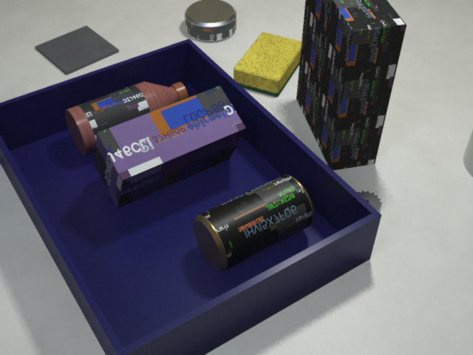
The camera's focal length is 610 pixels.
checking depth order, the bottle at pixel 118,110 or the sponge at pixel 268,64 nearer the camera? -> bottle
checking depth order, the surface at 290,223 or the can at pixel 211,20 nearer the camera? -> surface at 290,223
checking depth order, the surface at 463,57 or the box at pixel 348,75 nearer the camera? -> box at pixel 348,75
